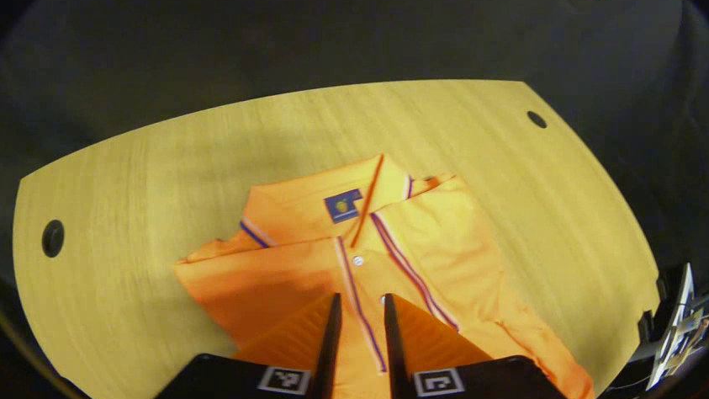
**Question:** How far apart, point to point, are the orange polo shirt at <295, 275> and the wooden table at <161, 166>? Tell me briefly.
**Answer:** Straight line: 8.7 inches.

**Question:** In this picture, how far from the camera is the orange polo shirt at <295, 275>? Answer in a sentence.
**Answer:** The camera is 8.5 inches from the orange polo shirt at <295, 275>.

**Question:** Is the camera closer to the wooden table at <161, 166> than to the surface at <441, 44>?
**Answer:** Yep.

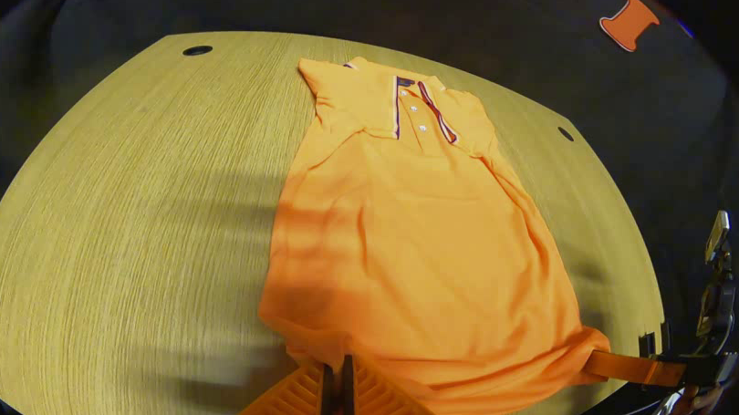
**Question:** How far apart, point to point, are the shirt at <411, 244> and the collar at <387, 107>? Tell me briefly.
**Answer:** Straight line: 9.0 inches.

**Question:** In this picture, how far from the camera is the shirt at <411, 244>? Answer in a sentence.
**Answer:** The camera is 9.5 inches from the shirt at <411, 244>.

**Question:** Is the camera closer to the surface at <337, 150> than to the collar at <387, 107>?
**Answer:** Yep.

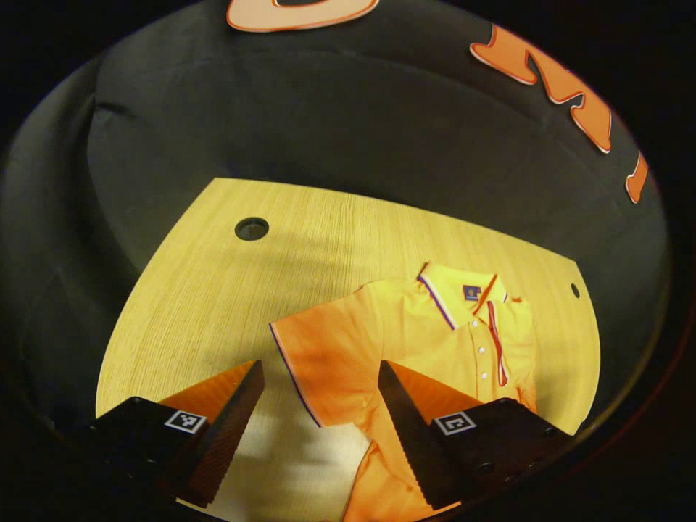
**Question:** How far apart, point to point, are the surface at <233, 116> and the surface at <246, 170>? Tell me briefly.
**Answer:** Straight line: 5.1 inches.

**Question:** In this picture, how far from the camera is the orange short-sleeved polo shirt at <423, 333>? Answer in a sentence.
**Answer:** The camera is 11.0 inches from the orange short-sleeved polo shirt at <423, 333>.

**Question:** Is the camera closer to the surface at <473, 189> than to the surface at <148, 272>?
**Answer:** Nope.

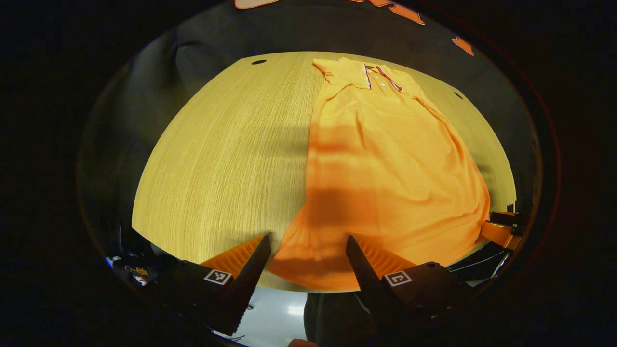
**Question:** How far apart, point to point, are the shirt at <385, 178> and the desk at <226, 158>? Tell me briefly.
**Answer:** Straight line: 8.2 inches.

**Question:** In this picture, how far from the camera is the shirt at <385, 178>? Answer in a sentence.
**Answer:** The camera is 6.7 inches from the shirt at <385, 178>.

